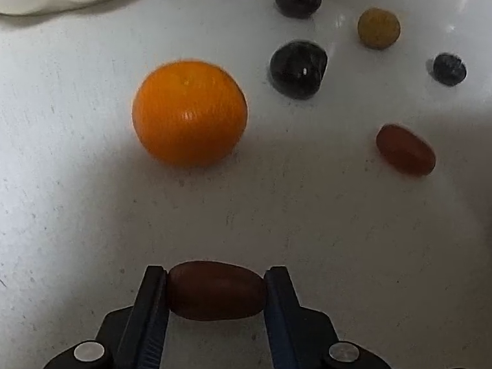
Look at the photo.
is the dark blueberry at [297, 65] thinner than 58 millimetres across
Yes.
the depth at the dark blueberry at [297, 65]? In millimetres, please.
176 millimetres.
